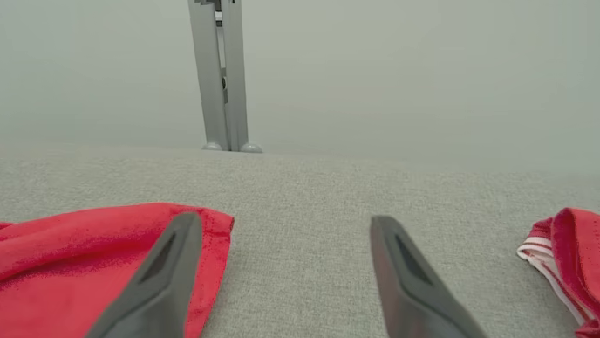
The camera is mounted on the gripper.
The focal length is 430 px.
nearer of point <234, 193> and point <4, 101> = point <234, 193>
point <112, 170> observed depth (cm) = 39.5
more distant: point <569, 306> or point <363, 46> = point <363, 46>
